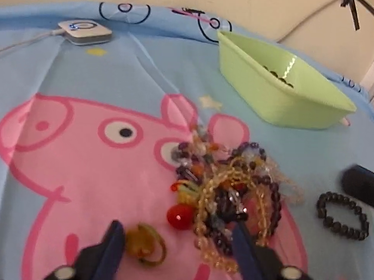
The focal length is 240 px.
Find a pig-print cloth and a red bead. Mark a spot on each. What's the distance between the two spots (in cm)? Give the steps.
Pig-print cloth: pixel (57, 197), depth: about 12.9 cm
Red bead: pixel (179, 216), depth: about 13.5 cm
Offset in the image plane: about 7.3 cm
Depth offset = 13.5 - 12.9 = 0.6 cm
Distance = sqrt(offset in the image plane^2 + depth offset^2) = sqrt(7.3^2 + 0.6^2) = 7.3 cm
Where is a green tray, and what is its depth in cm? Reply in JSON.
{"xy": [271, 92], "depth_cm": 21.6}
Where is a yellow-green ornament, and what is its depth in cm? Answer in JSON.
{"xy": [144, 245], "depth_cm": 12.3}
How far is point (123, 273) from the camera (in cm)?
11.3
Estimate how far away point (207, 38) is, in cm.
36.5
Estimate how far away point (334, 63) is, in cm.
48.7
